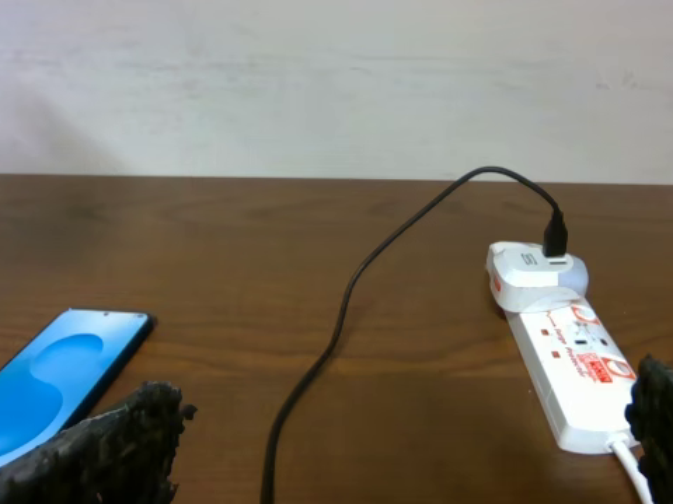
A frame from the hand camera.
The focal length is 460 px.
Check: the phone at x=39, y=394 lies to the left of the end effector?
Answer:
Yes.
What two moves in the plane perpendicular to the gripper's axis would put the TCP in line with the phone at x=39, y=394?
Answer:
Move 22.3 centimetres to the left and 13.1 centimetres down.
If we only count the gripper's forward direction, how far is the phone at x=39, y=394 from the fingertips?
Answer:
14.8 centimetres along the approach axis.
